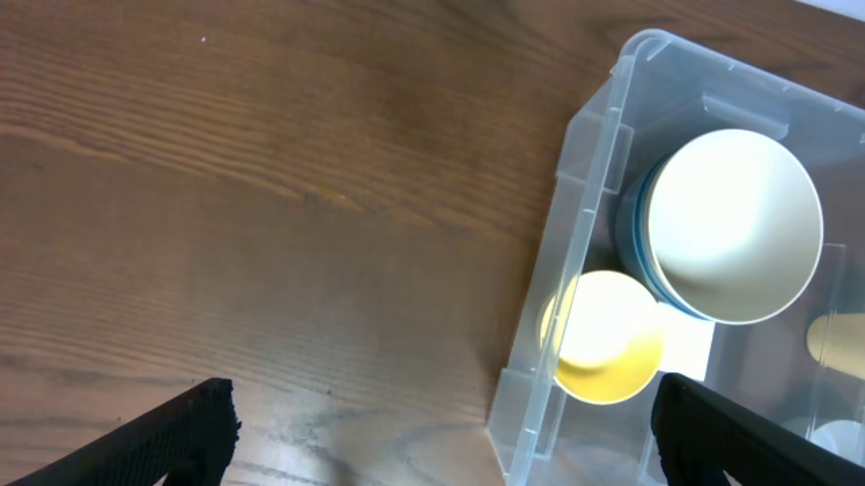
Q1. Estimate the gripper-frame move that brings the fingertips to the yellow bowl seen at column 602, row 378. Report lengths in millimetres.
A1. right 162 millimetres; down 229 millimetres; forward 249 millimetres

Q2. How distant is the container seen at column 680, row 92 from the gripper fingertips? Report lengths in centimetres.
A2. 40.1 centimetres

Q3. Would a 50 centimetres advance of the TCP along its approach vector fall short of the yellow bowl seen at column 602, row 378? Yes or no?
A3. no

